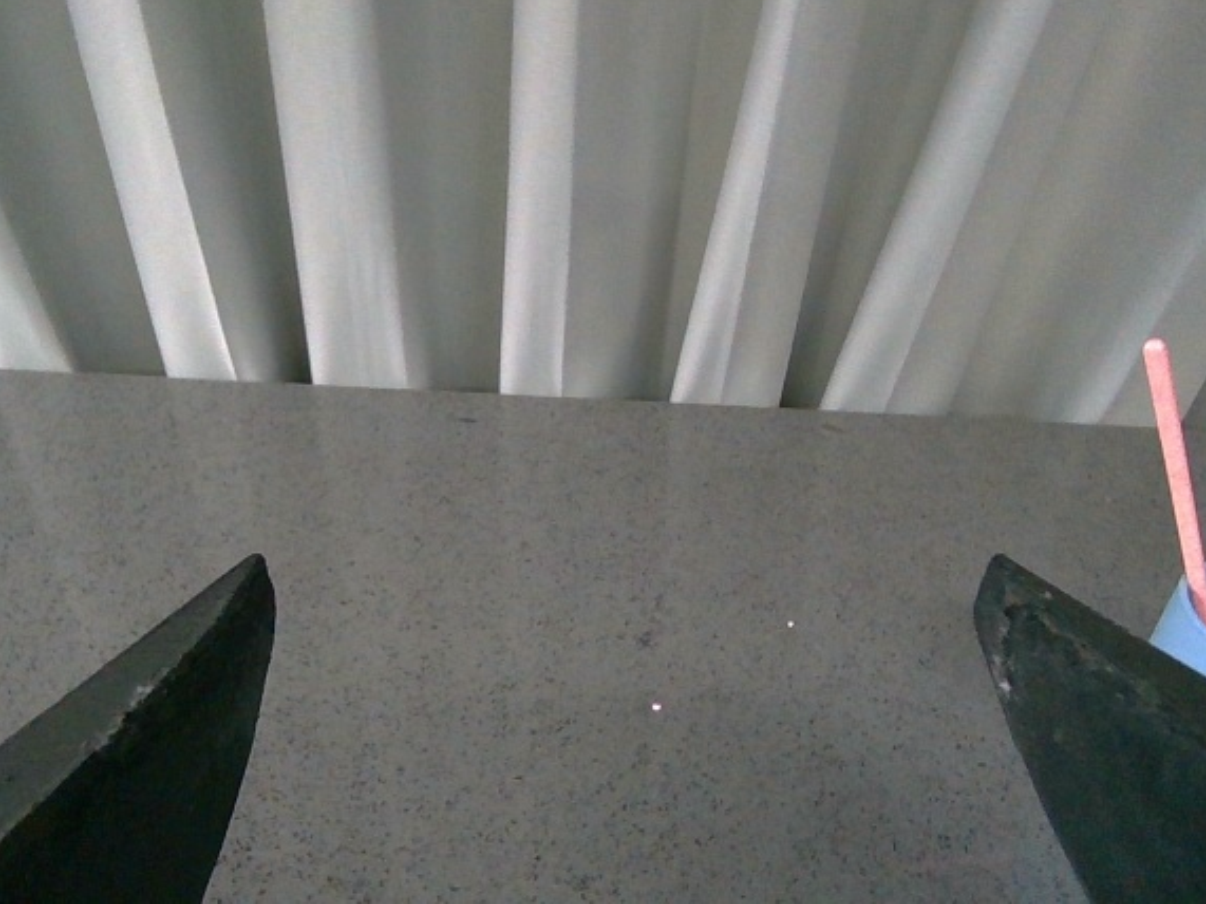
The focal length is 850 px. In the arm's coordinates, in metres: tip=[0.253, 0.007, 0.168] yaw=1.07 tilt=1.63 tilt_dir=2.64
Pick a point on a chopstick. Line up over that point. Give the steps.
Chopstick: at (1173, 461)
Going straight down, the gripper lands: below the image
Gap right in the image ≈ 0.223 m
Gap up in the image ≈ 0.179 m
Image right, in the arm's axes = (cos(yaw), sin(yaw)) = (cos(1.07), sin(1.07)) = (0.480, 0.877)
Image up, in the arm's axes = (-sin(yaw), cos(yaw)) = (-0.877, 0.480)
Move = gap right × image right + gap up × image up = 0.223 × (0.480, 0.877) + 0.179 × (-0.877, 0.480) = (-0.050, 0.281) m
Goal = tip + move = (0.253, 0.007) + (-0.050, 0.281) = (0.203, 0.288) m
Length of the move = √((-0.050)² + 0.281²) = 0.285 m
Lined up before the move (within 0.02 m)? 0.285 ≥ 0.02, so no
